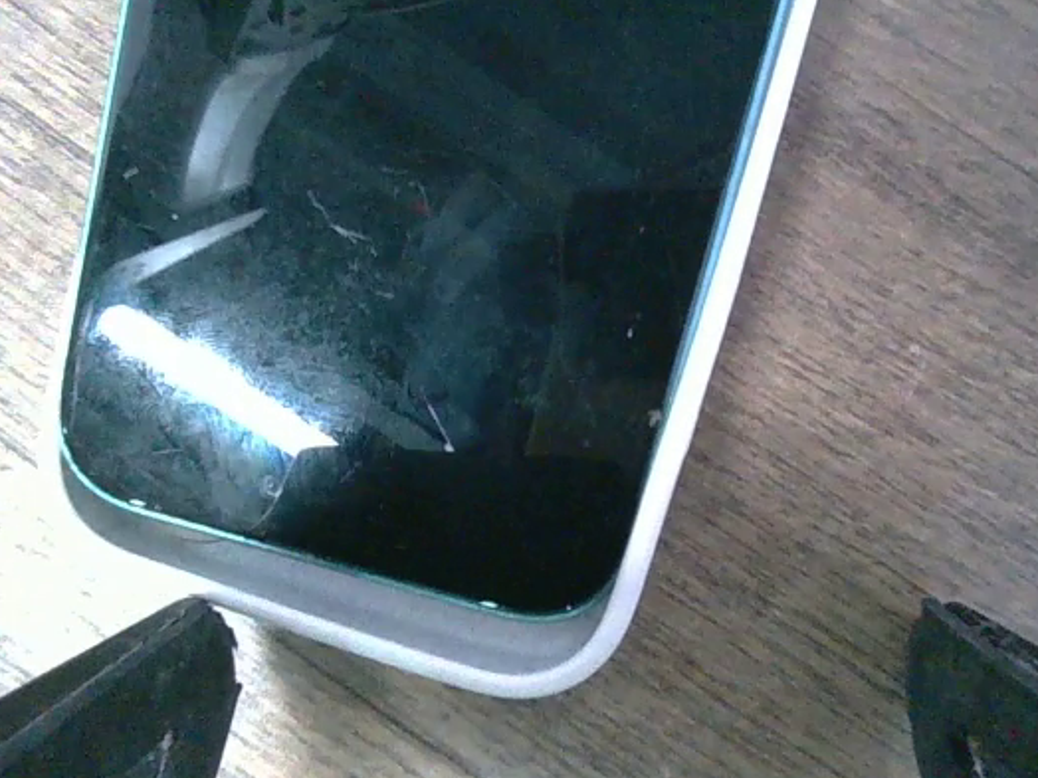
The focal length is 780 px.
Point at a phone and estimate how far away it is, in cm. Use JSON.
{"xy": [434, 149], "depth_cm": 8.8}
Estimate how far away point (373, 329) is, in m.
0.089
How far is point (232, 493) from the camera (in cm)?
9.2
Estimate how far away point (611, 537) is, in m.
0.087
